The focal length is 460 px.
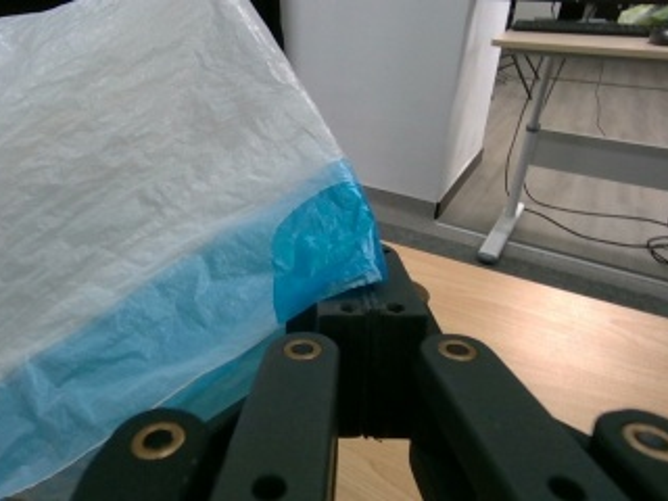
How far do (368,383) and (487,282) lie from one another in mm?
419

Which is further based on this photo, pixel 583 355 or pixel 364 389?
pixel 583 355

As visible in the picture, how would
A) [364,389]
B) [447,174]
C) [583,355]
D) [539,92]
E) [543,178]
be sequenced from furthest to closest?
1. [543,178]
2. [447,174]
3. [539,92]
4. [583,355]
5. [364,389]

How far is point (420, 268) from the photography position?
19.21 inches

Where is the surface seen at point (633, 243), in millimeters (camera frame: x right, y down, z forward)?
(1142, -27, 1780)

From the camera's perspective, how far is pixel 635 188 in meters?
2.194

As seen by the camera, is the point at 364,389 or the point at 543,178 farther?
the point at 543,178

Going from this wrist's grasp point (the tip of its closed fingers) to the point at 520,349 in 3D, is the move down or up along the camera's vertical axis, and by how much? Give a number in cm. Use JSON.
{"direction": "down", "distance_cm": 7.7}

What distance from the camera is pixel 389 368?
7.8 cm

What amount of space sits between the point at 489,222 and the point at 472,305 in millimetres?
1539

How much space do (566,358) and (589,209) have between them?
1.883 m

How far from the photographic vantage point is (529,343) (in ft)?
1.297

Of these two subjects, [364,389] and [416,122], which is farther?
[416,122]

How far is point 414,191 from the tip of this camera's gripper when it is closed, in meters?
1.838

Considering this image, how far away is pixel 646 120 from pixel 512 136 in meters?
1.109

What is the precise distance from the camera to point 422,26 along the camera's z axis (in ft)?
5.260

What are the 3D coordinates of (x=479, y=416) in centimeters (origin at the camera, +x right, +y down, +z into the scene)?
(1.8, 2.0, 5.6)

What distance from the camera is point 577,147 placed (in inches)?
65.08

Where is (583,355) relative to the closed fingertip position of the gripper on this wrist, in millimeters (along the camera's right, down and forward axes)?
(203, 81, 273)

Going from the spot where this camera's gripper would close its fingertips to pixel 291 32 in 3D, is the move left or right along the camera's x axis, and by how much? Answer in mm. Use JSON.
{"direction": "left", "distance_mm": 176}

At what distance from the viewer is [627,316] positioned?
16.98 inches

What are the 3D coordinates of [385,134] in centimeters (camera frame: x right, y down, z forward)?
(20.4, -46.7, 184.3)

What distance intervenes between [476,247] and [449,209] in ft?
0.951

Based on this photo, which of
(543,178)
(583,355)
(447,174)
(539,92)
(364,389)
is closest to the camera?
(364,389)

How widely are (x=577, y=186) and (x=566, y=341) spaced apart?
2073mm

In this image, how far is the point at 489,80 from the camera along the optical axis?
211.7cm

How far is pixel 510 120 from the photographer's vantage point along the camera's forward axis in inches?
123.16
